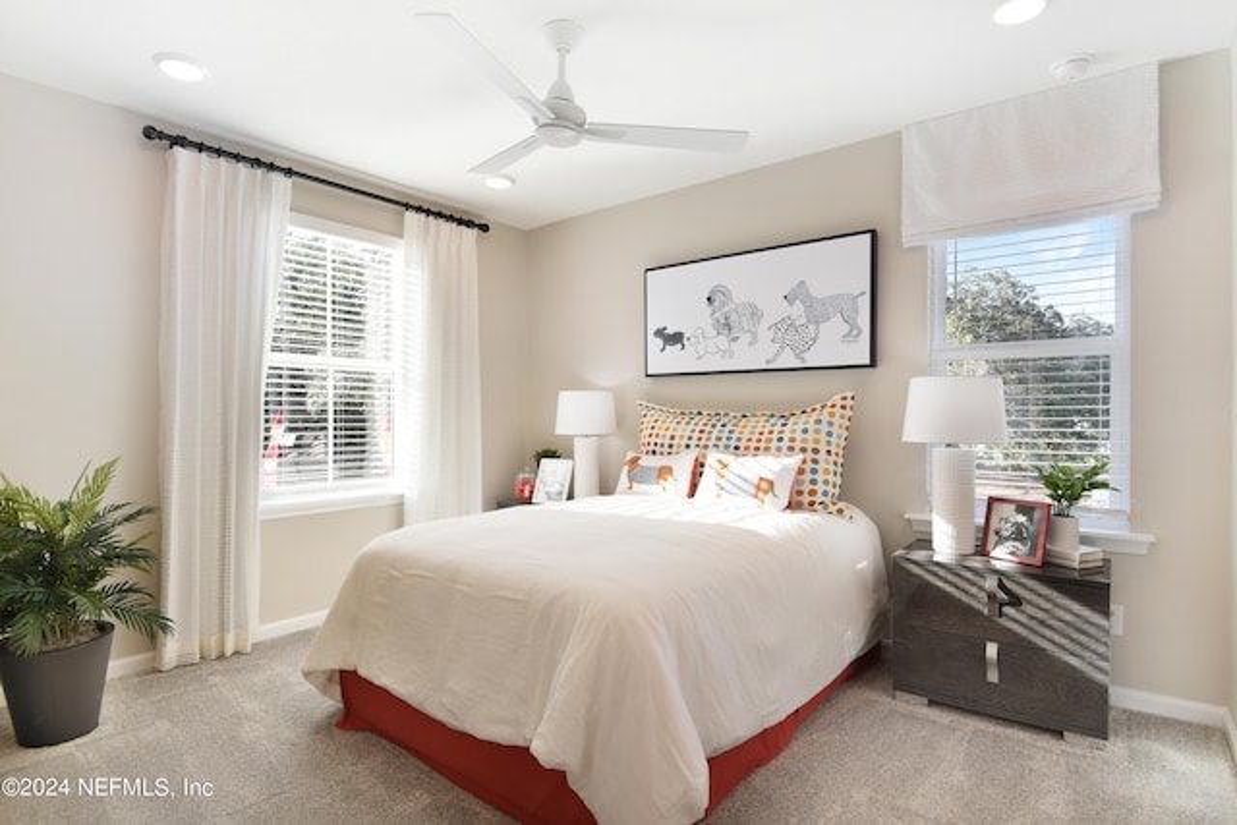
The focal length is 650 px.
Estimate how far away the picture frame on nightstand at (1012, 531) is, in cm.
249.8
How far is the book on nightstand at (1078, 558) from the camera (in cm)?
237.1
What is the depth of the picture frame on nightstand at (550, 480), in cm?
411.7
